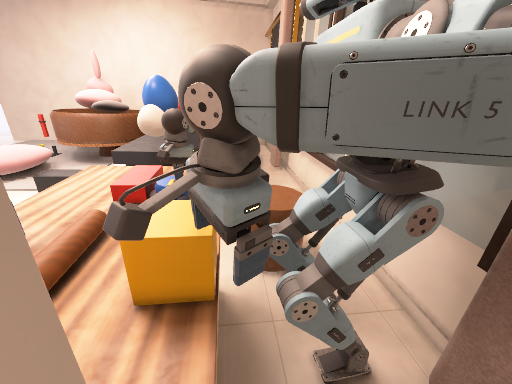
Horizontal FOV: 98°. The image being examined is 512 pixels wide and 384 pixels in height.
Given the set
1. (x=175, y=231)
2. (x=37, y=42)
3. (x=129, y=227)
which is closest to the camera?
(x=129, y=227)

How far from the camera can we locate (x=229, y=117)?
16.2 centimetres

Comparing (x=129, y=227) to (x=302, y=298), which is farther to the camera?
(x=302, y=298)

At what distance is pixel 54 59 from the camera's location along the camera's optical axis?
4.50 meters

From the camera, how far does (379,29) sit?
47.6 cm

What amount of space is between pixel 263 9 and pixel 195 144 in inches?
164.07

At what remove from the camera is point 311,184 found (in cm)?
270.1

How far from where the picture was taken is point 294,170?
3.35 metres

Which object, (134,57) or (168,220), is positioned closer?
(168,220)

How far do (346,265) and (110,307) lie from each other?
1.961 ft

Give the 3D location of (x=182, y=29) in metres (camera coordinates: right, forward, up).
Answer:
(-1.506, 4.588, 3.329)

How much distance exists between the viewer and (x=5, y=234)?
0.214 ft

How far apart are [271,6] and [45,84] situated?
16.134ft

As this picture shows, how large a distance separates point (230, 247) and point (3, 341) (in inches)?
68.62

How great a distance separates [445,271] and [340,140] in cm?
132.1

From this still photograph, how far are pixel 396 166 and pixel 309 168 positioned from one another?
2.10 metres

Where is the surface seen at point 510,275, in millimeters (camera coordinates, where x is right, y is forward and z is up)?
(710, 624, -233)

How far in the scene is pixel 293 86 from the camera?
0.13 metres

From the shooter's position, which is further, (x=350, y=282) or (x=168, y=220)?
(x=350, y=282)

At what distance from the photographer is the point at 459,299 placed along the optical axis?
1.00 m

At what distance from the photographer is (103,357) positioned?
29.2 centimetres

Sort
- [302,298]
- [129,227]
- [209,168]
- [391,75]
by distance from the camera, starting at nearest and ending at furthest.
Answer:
1. [391,75]
2. [129,227]
3. [209,168]
4. [302,298]

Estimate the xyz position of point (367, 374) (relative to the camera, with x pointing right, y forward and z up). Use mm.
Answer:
(485, 974, -794)
